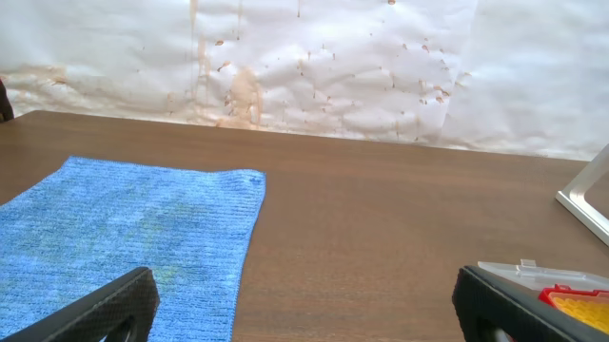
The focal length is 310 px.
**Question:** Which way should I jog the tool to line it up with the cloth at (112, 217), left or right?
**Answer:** left

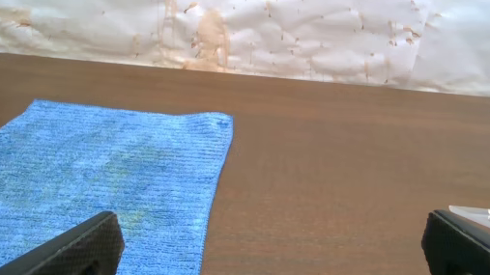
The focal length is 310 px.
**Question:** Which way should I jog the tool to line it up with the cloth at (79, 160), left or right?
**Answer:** left

